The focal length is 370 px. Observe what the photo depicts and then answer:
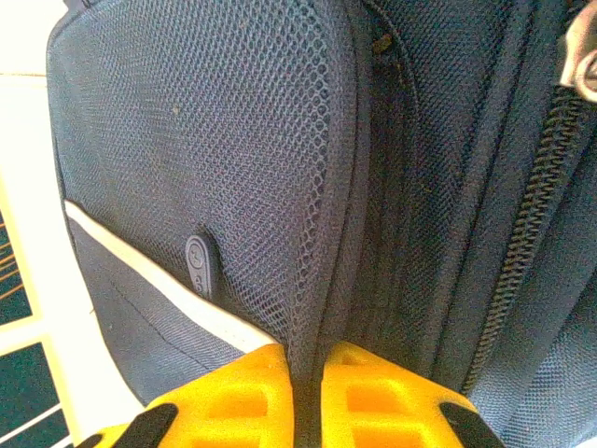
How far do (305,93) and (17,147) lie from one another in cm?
73.0

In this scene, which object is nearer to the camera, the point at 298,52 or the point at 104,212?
the point at 298,52

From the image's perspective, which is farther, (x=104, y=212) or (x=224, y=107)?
(x=104, y=212)

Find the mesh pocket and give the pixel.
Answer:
(215, 140)

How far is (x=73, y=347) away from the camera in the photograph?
597 mm

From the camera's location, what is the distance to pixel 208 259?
0.109m

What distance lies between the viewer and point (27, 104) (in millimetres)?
638

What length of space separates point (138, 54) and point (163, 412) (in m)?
0.113

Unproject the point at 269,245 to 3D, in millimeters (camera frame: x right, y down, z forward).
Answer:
(-7, 4, 90)

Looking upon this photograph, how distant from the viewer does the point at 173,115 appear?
0.114m

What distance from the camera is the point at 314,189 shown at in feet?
0.250

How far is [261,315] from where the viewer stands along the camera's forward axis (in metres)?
0.097

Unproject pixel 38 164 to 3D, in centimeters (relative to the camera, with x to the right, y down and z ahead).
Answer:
(-44.7, -10.9, 62.8)

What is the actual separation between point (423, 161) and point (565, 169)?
0.028 m

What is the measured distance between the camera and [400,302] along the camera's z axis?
98mm

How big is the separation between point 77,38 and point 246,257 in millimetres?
149

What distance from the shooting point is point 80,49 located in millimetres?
170
